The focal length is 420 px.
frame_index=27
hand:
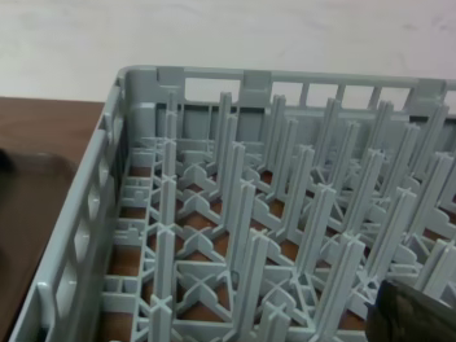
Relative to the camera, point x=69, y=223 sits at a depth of 21.6 cm.
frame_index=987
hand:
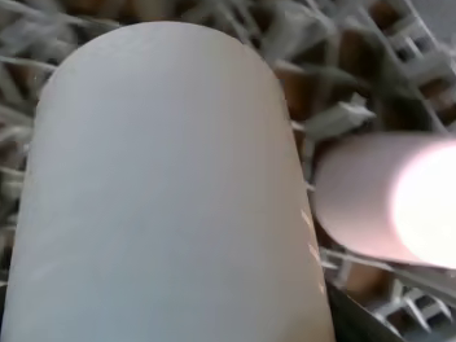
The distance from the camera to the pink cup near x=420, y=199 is 19.3 cm.
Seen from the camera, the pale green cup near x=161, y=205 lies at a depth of 6.9 cm.
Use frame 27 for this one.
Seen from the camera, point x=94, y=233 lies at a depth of 27.2 cm.
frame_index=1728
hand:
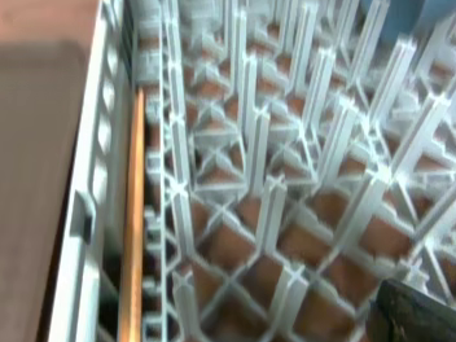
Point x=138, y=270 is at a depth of 27.5 cm.
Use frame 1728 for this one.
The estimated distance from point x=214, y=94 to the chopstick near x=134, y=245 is 17.3 cm.
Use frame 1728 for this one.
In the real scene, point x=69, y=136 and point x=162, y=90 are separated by 9.6 cm, point to point.
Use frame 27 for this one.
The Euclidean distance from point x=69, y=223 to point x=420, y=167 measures 40.6 cm.
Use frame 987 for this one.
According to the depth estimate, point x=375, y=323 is 7.9 cm from the camera.
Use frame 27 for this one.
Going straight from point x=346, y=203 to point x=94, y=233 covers 24.7 cm.
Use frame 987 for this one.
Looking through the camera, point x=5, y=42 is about 27.2 cm away.
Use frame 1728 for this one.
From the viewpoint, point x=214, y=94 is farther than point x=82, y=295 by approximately 19.3 cm.
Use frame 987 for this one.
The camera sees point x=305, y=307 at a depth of 7.3 cm.
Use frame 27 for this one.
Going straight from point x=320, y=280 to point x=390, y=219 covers 6.6 cm.
